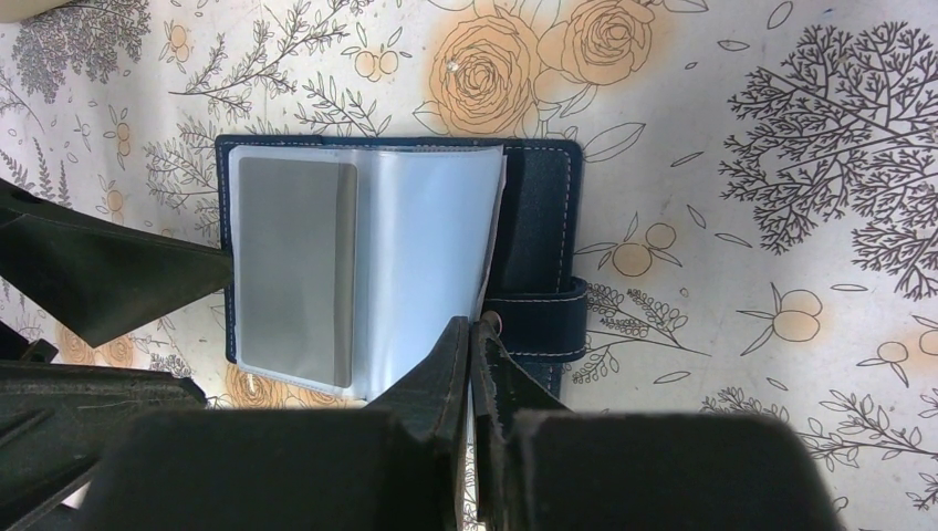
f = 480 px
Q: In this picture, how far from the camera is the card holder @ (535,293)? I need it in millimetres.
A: 155 millimetres
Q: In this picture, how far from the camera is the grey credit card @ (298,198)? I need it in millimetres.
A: 182 millimetres
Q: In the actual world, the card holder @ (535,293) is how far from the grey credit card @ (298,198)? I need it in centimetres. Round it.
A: 10 centimetres
